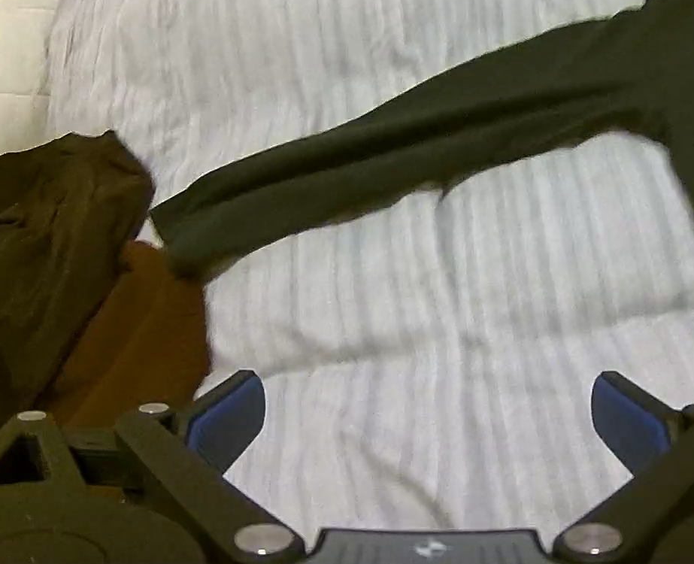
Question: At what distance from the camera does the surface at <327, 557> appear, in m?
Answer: 0.064 metres

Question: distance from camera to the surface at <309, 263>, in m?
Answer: 0.442 metres

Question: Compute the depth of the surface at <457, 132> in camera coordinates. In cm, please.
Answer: 44.5 centimetres

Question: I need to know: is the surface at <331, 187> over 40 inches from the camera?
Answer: no

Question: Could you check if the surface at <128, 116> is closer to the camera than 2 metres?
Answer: yes

